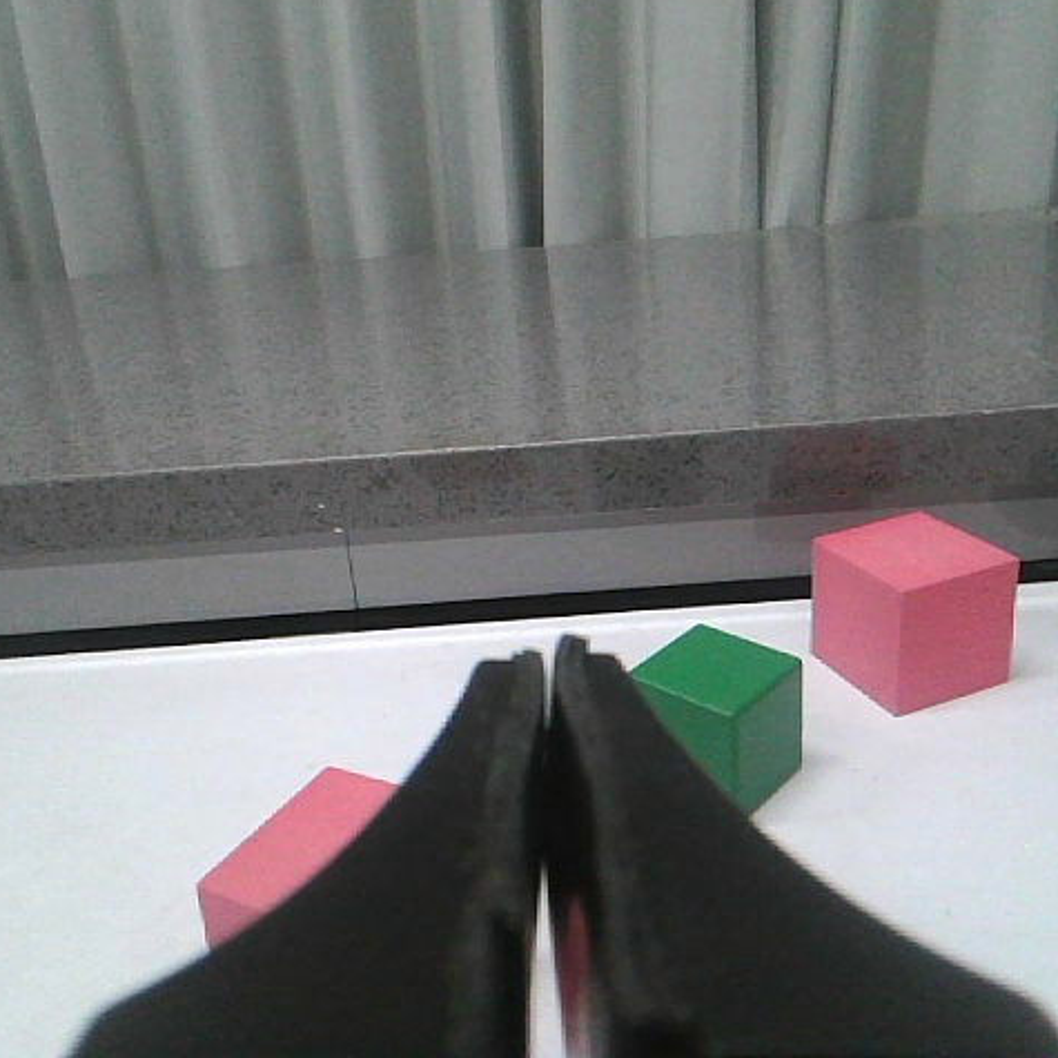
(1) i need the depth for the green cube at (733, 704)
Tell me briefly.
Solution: Roughly 388 mm.
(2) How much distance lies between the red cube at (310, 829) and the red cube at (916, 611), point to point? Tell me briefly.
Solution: Looks like 253 mm.
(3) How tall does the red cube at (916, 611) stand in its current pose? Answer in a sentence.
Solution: It stands 59 mm high.
